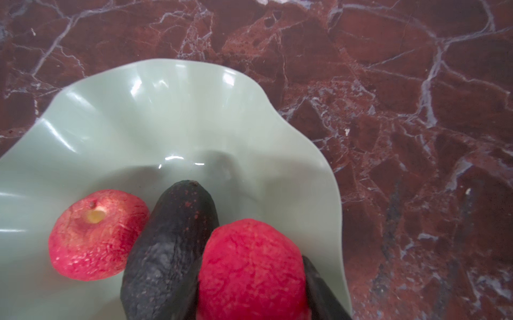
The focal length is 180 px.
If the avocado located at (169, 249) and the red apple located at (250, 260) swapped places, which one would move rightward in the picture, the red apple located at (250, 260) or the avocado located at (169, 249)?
The avocado.
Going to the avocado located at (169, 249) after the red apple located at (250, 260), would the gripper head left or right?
Left.
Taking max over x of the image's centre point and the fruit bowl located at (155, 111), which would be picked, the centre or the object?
The centre.
